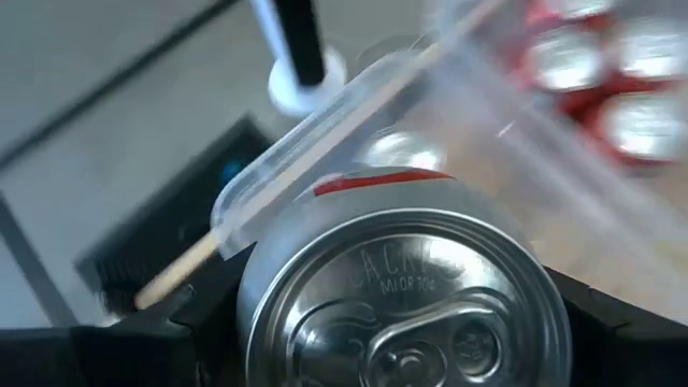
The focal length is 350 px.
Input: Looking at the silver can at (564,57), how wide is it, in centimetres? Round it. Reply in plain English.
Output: About 6 centimeters.
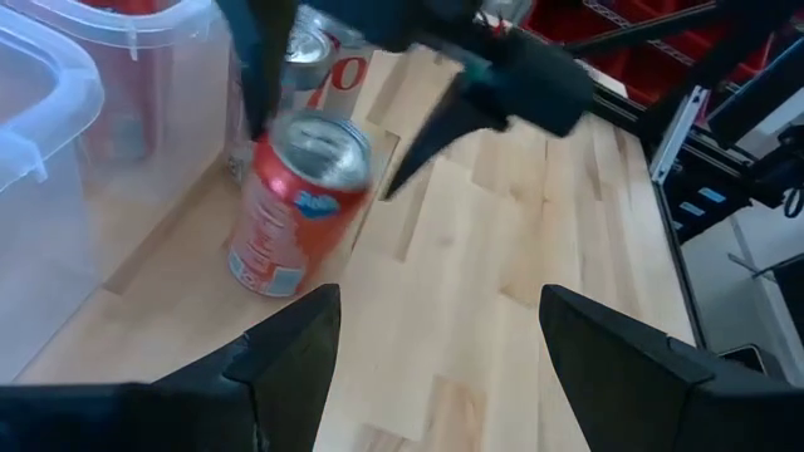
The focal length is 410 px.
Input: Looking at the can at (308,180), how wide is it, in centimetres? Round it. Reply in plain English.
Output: About 6 centimeters.
